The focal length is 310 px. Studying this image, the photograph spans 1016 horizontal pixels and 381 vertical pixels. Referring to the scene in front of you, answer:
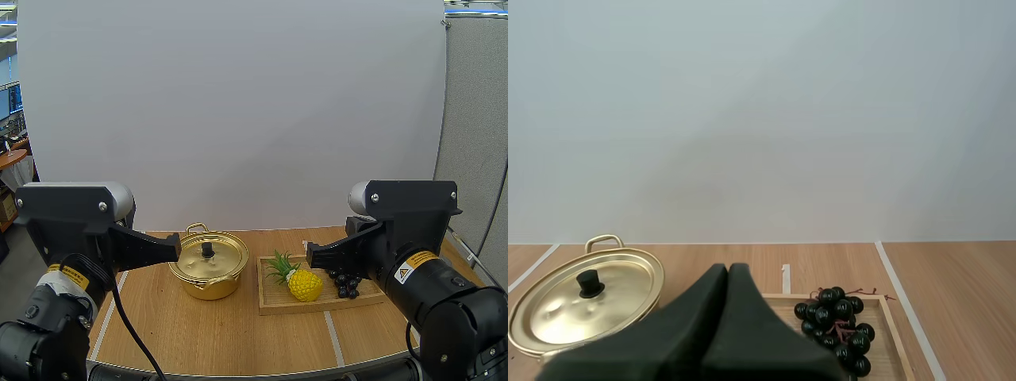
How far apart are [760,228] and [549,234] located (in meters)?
0.413

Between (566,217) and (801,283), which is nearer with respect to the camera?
(801,283)

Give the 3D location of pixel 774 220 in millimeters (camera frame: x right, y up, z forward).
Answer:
(17, -49, 546)

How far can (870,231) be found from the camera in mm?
542

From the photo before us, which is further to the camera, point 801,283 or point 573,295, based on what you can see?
point 801,283

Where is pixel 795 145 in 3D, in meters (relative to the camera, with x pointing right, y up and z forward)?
(0.048, 0.073, 0.479)

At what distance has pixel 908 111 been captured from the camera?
44.4 centimetres

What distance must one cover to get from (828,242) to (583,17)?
0.508 m

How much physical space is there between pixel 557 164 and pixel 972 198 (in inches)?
27.35

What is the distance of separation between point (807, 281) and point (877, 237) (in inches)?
6.44

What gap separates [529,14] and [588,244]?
32.3 centimetres

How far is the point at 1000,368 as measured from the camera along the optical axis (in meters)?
0.335

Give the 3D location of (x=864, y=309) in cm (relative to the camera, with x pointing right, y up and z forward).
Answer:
(13.3, -15.4, 40.8)

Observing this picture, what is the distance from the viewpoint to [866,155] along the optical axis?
1.573 feet

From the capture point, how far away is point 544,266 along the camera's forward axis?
543 millimetres

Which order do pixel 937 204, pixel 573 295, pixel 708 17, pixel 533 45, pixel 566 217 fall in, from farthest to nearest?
1. pixel 566 217
2. pixel 937 204
3. pixel 533 45
4. pixel 708 17
5. pixel 573 295

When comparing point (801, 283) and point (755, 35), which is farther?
point (801, 283)

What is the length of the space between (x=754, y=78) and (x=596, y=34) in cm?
22.4

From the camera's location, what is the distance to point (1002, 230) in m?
0.525

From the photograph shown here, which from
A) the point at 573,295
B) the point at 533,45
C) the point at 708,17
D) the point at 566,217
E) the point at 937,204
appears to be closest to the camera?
the point at 573,295

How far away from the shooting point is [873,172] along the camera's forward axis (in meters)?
0.492

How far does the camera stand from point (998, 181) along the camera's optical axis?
48.6 cm

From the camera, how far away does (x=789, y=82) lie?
1.429ft
